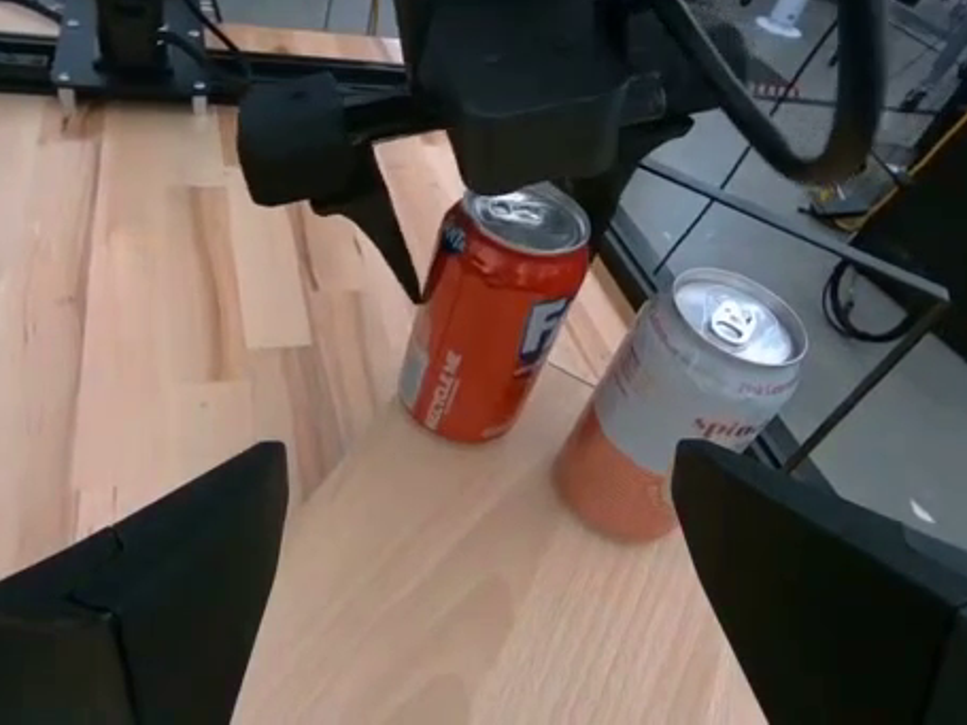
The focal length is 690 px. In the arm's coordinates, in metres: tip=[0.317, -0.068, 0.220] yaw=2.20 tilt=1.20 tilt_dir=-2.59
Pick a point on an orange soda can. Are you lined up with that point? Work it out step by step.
Orange soda can: at (700, 377)
Where the gripper would land if lowered straight down: below the image
Gap right in the image ~ 0.111 m
Gap up in the image ~ 0.117 m
Image right, in the arm's axes = (cos(yaw), sin(yaw)) = (cos(2.20), sin(2.20)) = (-0.589, 0.808)
Image up, in the arm's axes = (-sin(yaw), cos(yaw)) = (-0.808, -0.589)
Move = gap right * image right + gap up * image up = 0.111 * (-0.589, 0.808) + 0.117 * (-0.808, -0.589) = (-0.160, 0.021) m
Target = tip + move = (0.317, -0.068) + (-0.160, 0.021) = (0.157, -0.047) m
Length of the move = sqrt((-0.160)**2 + 0.021**2) = 0.161 m
Lined up (within 0.02 m)? 0.161 >= 0.02, so no
